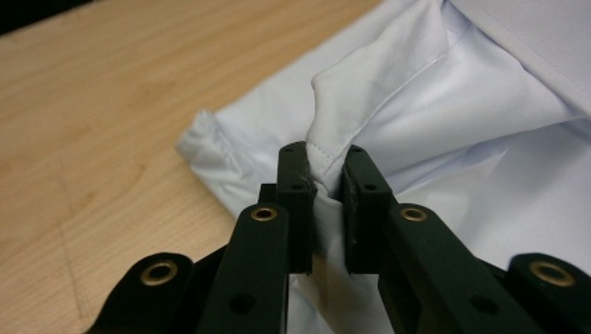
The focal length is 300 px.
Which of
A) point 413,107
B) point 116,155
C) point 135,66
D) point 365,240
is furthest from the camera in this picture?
point 135,66

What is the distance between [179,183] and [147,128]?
55mm

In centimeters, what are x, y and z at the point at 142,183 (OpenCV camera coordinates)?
(-9.0, 1.0, 17.9)

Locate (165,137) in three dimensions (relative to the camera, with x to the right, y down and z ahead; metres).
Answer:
(-0.085, -0.019, 0.198)

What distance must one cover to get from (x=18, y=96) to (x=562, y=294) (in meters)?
0.331

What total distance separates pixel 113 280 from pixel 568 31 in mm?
245

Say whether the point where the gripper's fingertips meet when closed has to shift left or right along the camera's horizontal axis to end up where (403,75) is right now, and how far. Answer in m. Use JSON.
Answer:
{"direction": "right", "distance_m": 0.033}

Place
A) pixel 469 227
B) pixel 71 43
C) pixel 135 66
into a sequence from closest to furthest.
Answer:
1. pixel 469 227
2. pixel 135 66
3. pixel 71 43

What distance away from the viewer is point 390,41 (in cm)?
12.3

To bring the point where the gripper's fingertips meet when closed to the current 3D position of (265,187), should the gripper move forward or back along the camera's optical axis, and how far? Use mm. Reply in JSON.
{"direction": "back", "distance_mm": 19}

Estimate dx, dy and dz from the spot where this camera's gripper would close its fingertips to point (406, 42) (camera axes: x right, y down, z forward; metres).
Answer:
(0.036, -0.059, 0.013)

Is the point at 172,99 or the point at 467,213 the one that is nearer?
the point at 467,213

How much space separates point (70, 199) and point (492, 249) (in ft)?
0.752

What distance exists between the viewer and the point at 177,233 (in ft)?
0.521

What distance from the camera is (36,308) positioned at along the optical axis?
0.470ft

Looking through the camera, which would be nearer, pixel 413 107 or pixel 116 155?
pixel 413 107

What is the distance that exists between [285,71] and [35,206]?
17.8 centimetres

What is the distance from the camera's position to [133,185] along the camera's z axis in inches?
7.01

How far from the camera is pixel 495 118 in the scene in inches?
4.98

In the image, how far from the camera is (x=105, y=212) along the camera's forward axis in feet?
0.557

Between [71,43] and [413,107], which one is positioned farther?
[71,43]

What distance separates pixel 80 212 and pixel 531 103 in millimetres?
234

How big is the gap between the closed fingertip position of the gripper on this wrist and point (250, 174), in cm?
6.4

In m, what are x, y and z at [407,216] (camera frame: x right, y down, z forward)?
(0.028, 0.012, 0.074)

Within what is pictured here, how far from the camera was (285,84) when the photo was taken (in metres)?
0.211

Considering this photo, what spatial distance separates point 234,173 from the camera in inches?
6.52

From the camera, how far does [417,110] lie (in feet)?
0.396
